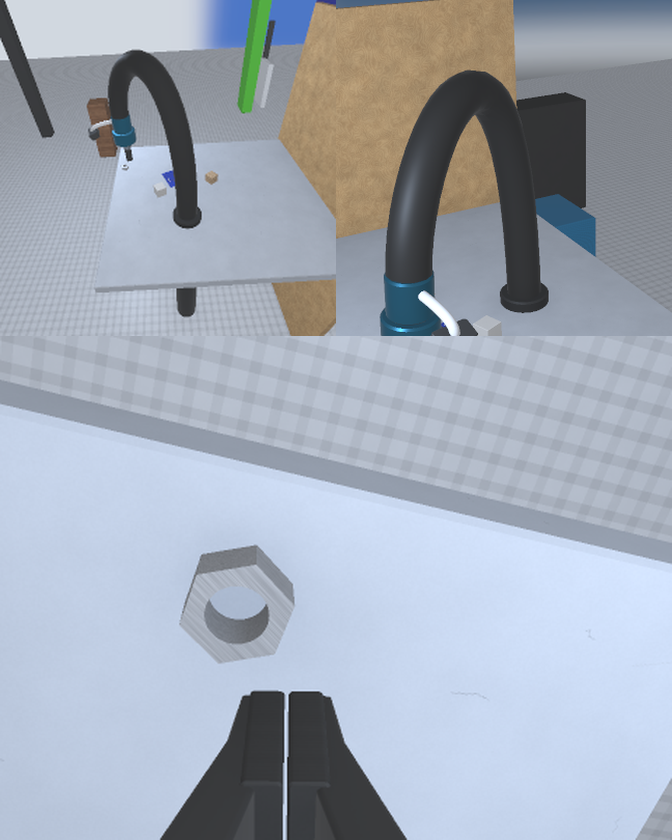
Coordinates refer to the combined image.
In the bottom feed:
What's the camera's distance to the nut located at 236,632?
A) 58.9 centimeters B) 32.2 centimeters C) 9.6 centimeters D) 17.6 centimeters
D) 17.6 centimeters
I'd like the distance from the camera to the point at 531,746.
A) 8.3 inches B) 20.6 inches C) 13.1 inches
A) 8.3 inches
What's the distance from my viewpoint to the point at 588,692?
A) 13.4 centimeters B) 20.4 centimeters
B) 20.4 centimeters
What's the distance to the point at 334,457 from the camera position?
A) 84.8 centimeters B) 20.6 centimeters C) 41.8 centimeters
A) 84.8 centimeters
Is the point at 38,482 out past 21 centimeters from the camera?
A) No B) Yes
A) No
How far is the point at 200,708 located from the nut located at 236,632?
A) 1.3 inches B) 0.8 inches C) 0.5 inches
A) 1.3 inches
